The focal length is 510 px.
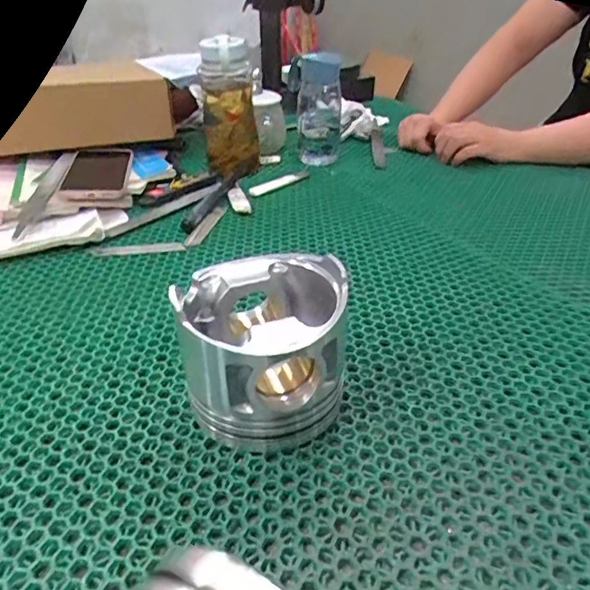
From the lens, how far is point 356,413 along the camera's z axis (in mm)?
367

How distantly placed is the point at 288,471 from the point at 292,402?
4.8cm

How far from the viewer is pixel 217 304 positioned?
1.181ft

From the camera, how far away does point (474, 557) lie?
11.13 inches

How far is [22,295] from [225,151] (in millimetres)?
353

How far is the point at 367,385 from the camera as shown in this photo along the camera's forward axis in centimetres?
39.2

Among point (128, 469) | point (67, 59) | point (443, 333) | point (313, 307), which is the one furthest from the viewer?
point (67, 59)

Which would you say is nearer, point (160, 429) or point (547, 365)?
point (160, 429)

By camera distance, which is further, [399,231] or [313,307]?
[399,231]

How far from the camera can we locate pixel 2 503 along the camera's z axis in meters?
0.312

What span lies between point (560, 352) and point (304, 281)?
0.221 meters

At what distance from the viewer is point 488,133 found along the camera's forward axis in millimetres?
794

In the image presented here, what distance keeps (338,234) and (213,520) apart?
37.0 centimetres

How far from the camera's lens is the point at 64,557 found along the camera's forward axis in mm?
284

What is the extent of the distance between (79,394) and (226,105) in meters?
0.446

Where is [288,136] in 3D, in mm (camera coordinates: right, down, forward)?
(-11, -252, 813)

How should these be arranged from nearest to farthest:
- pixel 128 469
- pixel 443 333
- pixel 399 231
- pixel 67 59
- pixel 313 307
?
pixel 128 469, pixel 313 307, pixel 443 333, pixel 399 231, pixel 67 59

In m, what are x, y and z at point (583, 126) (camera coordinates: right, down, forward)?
(0.411, -0.241, 0.730)

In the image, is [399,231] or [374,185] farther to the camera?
[374,185]

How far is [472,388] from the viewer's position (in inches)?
15.15

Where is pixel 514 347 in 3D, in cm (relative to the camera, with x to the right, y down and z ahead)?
(18.2, 4.3, 42.5)

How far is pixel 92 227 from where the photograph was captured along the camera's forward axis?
22.39 inches

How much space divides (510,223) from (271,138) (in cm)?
37.0
